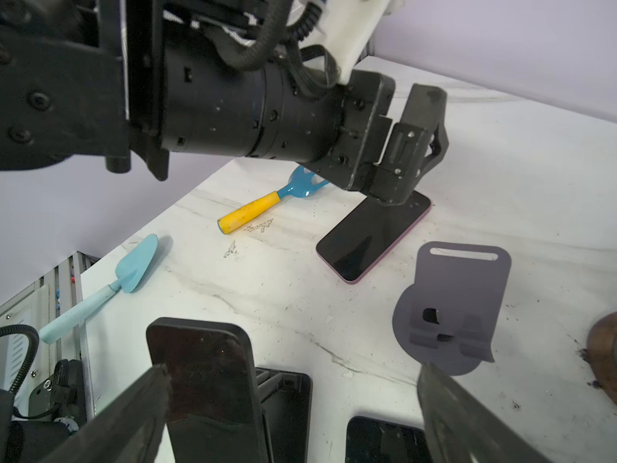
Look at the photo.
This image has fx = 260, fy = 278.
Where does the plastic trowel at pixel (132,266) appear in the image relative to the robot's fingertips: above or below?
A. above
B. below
A. above
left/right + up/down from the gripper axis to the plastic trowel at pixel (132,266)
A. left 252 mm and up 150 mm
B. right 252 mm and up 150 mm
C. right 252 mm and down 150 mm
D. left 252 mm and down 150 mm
D. left 252 mm and down 150 mm
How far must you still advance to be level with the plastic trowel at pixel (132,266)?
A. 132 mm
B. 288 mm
B. 288 mm
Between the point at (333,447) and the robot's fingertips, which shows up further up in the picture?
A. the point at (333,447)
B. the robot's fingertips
B. the robot's fingertips
